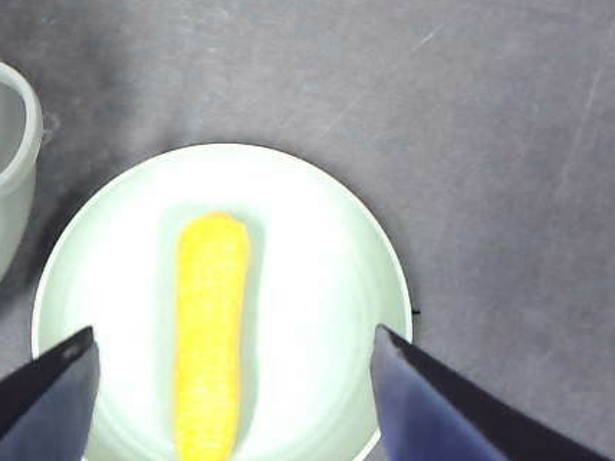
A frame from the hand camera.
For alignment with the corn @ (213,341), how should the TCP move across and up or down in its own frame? The alignment correction needed for the corn @ (213,341) in the gripper's own frame is 1.1 cm left and 10.3 cm down.
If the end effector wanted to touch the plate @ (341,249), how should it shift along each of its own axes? Move the gripper 6.0 cm right, 7.8 cm down and 22.2 cm forward.
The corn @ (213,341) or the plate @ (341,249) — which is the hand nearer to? Looks like the corn.
